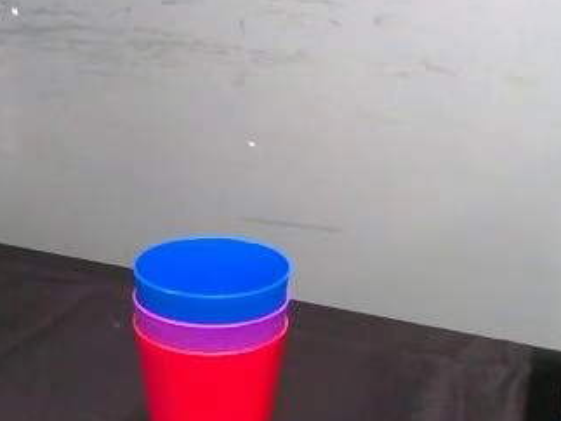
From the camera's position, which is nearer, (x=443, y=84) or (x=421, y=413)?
(x=421, y=413)

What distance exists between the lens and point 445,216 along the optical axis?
73.9 centimetres

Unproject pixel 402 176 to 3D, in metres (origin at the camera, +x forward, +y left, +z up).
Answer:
(0.743, -0.124, 0.033)

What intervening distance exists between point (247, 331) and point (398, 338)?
21.4 centimetres

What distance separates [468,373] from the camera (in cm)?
40.9

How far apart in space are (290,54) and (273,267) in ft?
1.65

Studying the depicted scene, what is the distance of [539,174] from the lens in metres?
0.70

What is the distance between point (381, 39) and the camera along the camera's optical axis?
0.72 metres

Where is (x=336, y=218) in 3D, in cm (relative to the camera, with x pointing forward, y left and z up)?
(77.8, -6.0, -1.0)

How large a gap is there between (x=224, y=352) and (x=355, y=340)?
20.3cm

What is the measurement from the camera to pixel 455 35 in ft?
2.28

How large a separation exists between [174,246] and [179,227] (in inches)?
21.89

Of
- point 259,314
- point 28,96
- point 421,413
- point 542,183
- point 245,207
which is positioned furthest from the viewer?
point 28,96

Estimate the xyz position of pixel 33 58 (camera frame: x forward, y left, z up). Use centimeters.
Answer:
(84.8, 30.9, 19.0)

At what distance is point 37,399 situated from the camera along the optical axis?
0.35 metres

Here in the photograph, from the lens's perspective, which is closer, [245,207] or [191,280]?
[191,280]

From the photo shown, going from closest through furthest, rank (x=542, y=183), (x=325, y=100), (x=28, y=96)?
(x=542, y=183)
(x=325, y=100)
(x=28, y=96)

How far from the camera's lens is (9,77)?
2.839 ft

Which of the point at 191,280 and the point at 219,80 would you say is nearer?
the point at 191,280

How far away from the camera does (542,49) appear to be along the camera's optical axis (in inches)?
26.61

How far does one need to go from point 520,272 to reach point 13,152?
0.64 metres

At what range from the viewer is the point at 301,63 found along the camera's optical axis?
0.75 meters

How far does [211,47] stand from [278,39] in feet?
0.26
